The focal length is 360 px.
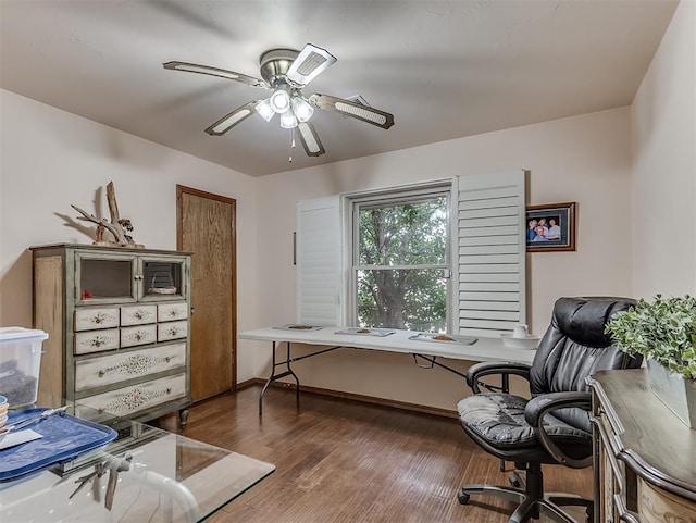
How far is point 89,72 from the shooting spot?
210 centimetres

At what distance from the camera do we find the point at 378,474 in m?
2.23

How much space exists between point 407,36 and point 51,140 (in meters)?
2.53

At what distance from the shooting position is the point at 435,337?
2883 millimetres

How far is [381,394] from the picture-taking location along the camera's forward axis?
3443 mm

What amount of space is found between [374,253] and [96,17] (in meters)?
2.70

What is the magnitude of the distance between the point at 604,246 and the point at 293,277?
2875 mm

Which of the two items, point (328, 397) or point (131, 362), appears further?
point (328, 397)

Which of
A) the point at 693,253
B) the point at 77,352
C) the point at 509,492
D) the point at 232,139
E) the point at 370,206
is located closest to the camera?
the point at 693,253

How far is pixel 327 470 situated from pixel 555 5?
9.02 ft

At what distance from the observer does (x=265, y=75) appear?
200 centimetres

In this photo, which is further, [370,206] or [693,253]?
[370,206]

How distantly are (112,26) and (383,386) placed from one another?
324cm

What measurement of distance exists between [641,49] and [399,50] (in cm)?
126

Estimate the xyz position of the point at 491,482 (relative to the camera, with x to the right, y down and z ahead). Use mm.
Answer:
(849, 1311, 2135)

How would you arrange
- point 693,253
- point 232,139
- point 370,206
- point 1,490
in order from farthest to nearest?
point 370,206, point 232,139, point 693,253, point 1,490

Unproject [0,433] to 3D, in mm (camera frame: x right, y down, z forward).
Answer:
(-1154, 571, 1193)

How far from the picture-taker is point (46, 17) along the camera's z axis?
1662mm

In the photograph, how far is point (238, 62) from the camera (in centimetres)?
201

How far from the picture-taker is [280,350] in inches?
159

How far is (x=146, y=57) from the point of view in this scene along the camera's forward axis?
6.38ft

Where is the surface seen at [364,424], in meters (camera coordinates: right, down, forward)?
(0.14, 1.36, 2.99)

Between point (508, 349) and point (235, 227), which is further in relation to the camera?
point (235, 227)
